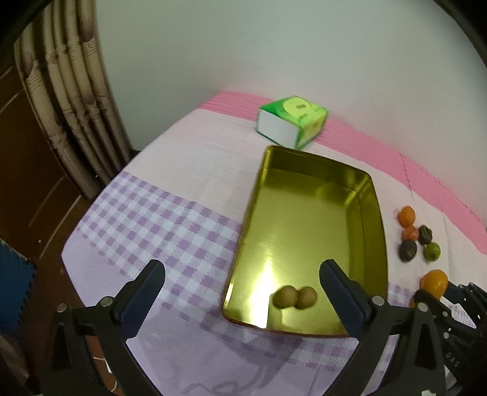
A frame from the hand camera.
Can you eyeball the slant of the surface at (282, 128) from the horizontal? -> 88°
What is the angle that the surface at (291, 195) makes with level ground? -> 0°
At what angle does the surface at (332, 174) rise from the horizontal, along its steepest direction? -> 89°
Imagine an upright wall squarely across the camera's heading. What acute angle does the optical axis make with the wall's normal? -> 53°
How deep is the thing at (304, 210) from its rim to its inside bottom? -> 1.7 inches
